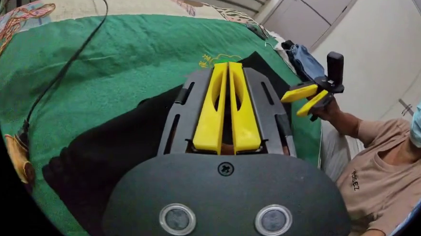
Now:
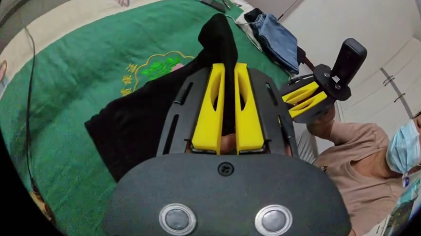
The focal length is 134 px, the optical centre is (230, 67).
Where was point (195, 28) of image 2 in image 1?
[248, 44]
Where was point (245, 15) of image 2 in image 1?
[282, 43]
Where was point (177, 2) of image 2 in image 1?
[231, 23]
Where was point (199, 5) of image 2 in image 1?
[246, 30]
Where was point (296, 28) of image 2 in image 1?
hidden
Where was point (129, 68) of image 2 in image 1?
[204, 56]
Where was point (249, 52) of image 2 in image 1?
[287, 72]
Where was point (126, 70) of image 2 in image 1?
[202, 57]
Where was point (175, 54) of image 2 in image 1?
[237, 57]
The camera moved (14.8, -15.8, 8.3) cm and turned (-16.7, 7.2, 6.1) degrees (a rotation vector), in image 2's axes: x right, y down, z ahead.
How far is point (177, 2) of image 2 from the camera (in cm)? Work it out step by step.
In image 1: (231, 23)
Lens distortion: too large to triangulate
Depth ≈ 63.6 cm
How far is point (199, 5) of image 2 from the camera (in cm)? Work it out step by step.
In image 1: (246, 30)
Lens distortion: too large to triangulate
Depth ≈ 73.3 cm
